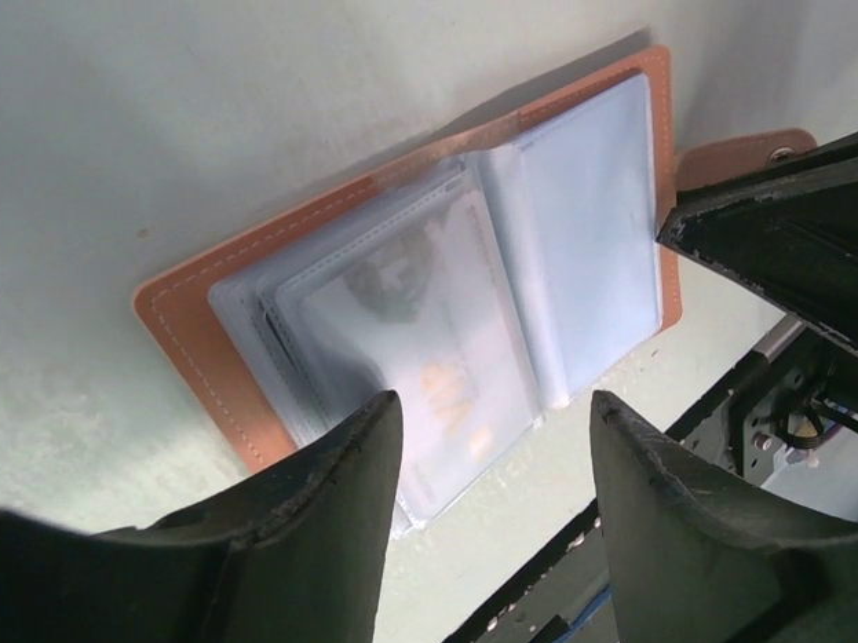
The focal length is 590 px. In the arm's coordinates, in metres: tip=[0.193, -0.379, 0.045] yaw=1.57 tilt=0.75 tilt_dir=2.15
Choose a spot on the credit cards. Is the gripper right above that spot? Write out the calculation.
Credit cards: at (444, 364)
Going straight down, the gripper lands at: (447, 368)
Gap right in the picture: about -0.001 m
Gap up in the picture: about 0.002 m
Picture right, in the arm's axes = (cos(yaw), sin(yaw)) = (cos(1.57), sin(1.57)) = (0.001, 1.000)
Picture up, in the arm's axes = (-sin(yaw), cos(yaw)) = (-1.000, 0.001)
Move = gap right * picture right + gap up * picture up = -0.001 * (0.001, 1.000) + 0.002 * (-1.000, 0.001) = (-0.002, -0.001) m
New position = tip + move = (0.193, -0.379) + (-0.002, -0.001) = (0.191, -0.380) m
Length of the move = sqrt((-0.002)^2 + (-0.001)^2) = 0.002 m
Lined up (within 0.02 m)? 0.002 < 0.02, so yes
